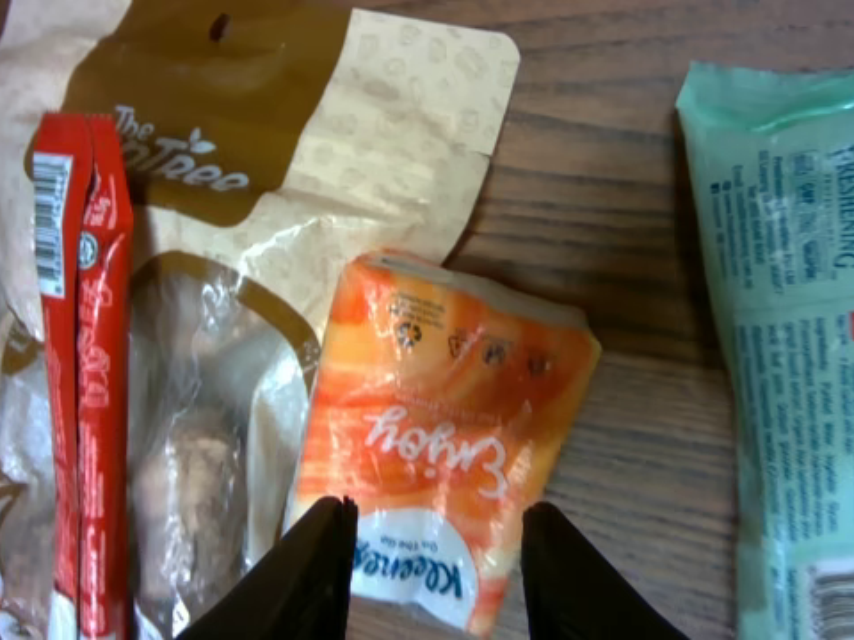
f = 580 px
Q1. If the barcode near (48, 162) were nudged slightly to the right from the camera's view, would the barcode and the mint-green packet near (851, 162) end up closer together or further apart?
A1. closer together

Q2. Suppose the barcode were carried across to the other side of the gripper. Would the gripper then be to the left of it, as the camera sees it?
A2. yes

Q3. After a pan to centre the mint-green packet near (851, 162) that stops halfway, on which side of centre does the mint-green packet near (851, 162) remain, right or left?
A3. right

